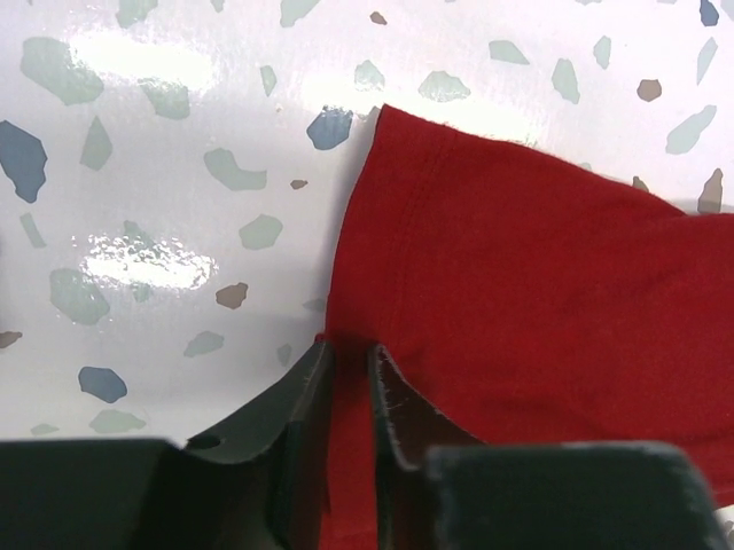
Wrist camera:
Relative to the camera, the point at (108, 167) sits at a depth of 13 centimeters.
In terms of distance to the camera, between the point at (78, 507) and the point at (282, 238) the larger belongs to the point at (282, 238).
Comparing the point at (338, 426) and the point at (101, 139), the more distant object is the point at (338, 426).
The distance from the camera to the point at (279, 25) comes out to 13 centimeters.
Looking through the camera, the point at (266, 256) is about 15 centimeters away.
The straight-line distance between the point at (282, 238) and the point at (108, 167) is 5 centimeters.
